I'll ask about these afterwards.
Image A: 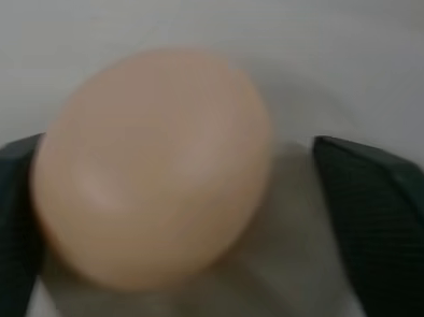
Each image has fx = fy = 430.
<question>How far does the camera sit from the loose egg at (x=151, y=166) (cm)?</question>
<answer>About 7.0 centimetres.</answer>
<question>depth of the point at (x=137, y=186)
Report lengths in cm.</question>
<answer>Somewhere near 7.0 centimetres.</answer>
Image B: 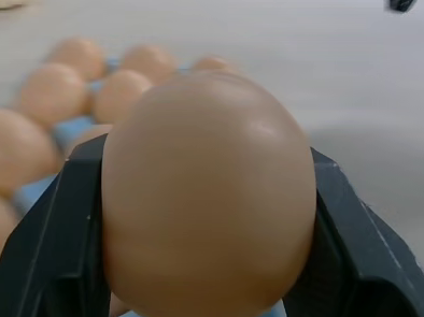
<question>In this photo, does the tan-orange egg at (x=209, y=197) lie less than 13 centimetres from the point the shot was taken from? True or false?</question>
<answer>true</answer>
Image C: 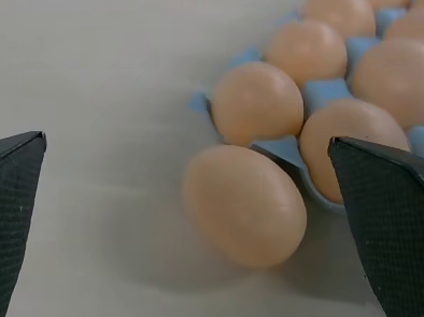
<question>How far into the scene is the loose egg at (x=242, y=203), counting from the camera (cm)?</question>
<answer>It's roughly 15.0 centimetres from the lens.</answer>
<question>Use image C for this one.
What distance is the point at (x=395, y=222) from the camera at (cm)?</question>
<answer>Somewhere near 8.1 centimetres.</answer>
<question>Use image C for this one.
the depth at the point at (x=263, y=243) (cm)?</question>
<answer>15.1 centimetres.</answer>
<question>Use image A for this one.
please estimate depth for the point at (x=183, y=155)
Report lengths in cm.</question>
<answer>Its depth is about 7.0 centimetres.</answer>
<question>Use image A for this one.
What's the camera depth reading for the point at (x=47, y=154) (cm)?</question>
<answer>7.4 centimetres from the camera.</answer>
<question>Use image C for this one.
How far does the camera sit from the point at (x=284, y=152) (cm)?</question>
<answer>I'd estimate 16.9 centimetres.</answer>
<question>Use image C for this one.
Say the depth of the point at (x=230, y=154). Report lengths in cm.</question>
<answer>Roughly 15.6 centimetres.</answer>
